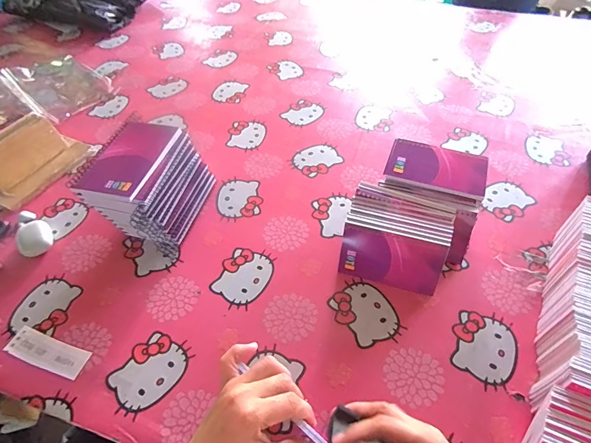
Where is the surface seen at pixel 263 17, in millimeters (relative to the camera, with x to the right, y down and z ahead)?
(-88, -576, 961)

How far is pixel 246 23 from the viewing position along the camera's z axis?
94.5 cm

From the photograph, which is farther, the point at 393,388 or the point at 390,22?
the point at 390,22

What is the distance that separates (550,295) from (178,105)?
74.3cm

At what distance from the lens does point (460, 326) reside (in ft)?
1.317

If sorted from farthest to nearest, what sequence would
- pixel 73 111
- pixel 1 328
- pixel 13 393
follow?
pixel 73 111
pixel 1 328
pixel 13 393

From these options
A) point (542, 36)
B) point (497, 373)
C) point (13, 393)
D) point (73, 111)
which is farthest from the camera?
point (542, 36)

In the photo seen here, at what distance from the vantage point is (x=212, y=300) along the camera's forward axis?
0.457 m

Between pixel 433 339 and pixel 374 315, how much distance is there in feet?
0.252

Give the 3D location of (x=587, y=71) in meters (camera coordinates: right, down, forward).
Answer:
(0.677, -0.349, 0.717)

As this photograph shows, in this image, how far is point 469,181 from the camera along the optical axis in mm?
422

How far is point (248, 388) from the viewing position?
294mm

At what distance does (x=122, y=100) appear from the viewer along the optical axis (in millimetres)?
757

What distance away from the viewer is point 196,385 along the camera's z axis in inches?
15.66

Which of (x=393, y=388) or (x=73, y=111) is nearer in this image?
(x=393, y=388)

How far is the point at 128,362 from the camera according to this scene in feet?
1.382

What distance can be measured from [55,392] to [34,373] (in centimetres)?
4.4

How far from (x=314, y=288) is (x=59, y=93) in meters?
0.742

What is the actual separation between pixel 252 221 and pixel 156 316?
7.22 inches

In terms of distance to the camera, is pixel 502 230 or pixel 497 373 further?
pixel 502 230

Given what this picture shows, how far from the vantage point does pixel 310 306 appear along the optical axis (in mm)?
438

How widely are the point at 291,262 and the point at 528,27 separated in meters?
0.924

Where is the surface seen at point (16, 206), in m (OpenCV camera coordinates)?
(-0.440, -0.024, 0.581)
